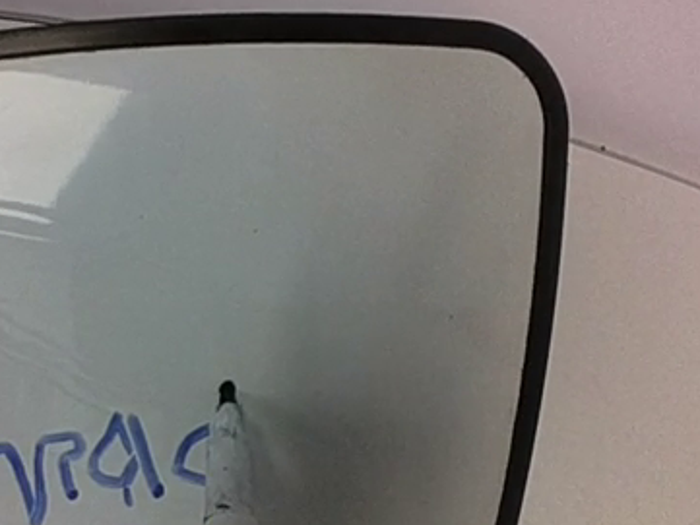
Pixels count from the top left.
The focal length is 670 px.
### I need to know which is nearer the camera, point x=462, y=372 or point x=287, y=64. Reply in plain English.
Comparing point x=462, y=372 with point x=287, y=64, the nearer to the camera is point x=287, y=64.

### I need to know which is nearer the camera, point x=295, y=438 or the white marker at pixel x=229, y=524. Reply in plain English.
Comparing point x=295, y=438 with the white marker at pixel x=229, y=524, the nearer to the camera is the white marker at pixel x=229, y=524.

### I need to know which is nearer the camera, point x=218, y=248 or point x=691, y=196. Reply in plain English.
Comparing point x=218, y=248 with point x=691, y=196, the nearer to the camera is point x=218, y=248.

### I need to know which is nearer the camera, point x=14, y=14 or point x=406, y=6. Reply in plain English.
Comparing point x=14, y=14 with point x=406, y=6, the nearer to the camera is point x=406, y=6.

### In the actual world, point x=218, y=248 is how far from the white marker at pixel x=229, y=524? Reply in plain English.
The white marker at pixel x=229, y=524 lies at a distance from point x=218, y=248 of about 4.9 centimetres.

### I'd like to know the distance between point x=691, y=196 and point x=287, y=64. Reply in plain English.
A straight line from point x=691, y=196 to point x=287, y=64 would be 44.1 centimetres long.

